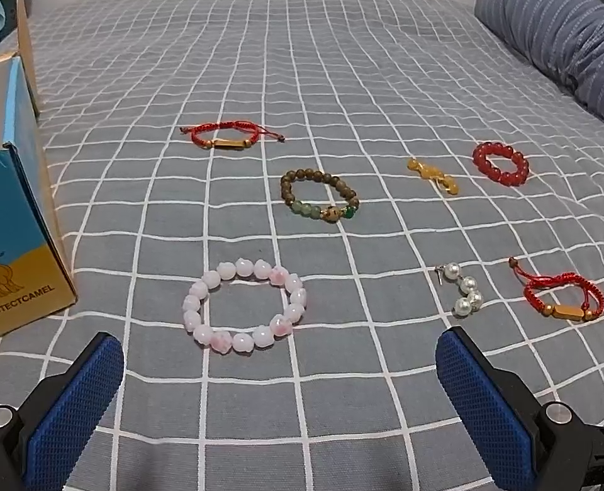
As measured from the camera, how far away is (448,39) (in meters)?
0.846

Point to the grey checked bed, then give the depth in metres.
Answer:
(345, 56), 0.653 metres

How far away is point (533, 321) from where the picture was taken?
0.225 meters

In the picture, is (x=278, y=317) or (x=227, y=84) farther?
(x=227, y=84)

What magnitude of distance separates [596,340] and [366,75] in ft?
1.706

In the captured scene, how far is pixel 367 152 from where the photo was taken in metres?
0.369

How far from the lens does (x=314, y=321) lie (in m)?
0.227

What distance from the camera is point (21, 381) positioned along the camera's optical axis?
0.551 ft

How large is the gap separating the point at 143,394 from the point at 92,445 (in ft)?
0.134

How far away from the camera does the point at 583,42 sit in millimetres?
567

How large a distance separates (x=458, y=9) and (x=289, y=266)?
1.162 m

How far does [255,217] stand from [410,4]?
101.6cm

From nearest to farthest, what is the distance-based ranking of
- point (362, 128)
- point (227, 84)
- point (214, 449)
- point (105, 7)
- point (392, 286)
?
point (214, 449), point (392, 286), point (362, 128), point (227, 84), point (105, 7)

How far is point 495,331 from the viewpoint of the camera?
0.720 feet

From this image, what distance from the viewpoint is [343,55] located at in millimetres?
659

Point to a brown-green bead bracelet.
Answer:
[320,196]

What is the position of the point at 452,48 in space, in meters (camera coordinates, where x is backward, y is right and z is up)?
(-0.794, 0.369, 0.467)

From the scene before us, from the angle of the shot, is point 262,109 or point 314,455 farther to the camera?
point 262,109

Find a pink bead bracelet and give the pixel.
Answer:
(245, 313)

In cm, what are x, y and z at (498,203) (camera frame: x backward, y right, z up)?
(-31.9, 17.9, 3.7)
